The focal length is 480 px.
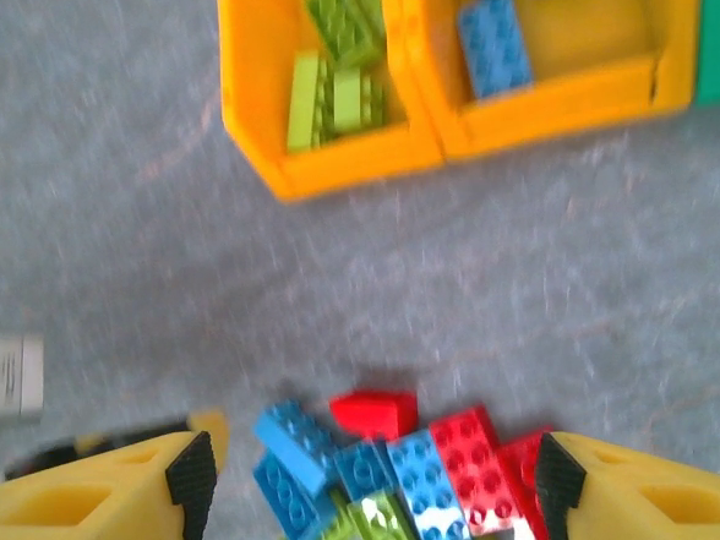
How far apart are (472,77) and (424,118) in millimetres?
47

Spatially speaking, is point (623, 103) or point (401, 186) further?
point (401, 186)

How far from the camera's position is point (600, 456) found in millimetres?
78

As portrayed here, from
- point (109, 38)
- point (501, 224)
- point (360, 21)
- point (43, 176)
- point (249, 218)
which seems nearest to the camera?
point (501, 224)

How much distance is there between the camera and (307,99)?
1.039 feet

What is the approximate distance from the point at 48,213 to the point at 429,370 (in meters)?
0.45

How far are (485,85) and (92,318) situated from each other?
420 mm

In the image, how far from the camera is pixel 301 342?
1.159 ft

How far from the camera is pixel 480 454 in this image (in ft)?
0.88

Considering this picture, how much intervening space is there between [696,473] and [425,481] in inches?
9.16

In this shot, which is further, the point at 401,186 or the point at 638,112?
the point at 401,186

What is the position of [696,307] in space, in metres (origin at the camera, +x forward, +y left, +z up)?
(0.238, -0.172, -0.019)

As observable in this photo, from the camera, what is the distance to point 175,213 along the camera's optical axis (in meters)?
0.42

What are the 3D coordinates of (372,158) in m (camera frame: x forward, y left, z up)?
(0.287, -0.008, 0.067)

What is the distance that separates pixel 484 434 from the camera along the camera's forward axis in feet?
0.88

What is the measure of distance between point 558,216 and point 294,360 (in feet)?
0.68

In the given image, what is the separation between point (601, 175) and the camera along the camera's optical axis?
10.31 inches

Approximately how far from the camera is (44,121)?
0.53 m

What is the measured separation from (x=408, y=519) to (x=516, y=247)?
18.6 centimetres

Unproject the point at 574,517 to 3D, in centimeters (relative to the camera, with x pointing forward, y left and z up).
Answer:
(7.6, -3.5, -4.0)

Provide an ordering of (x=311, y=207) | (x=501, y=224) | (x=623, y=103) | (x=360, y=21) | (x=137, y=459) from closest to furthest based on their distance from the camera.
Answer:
(x=137, y=459), (x=623, y=103), (x=501, y=224), (x=360, y=21), (x=311, y=207)

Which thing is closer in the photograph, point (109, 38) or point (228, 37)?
point (228, 37)

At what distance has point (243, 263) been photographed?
15.08 inches
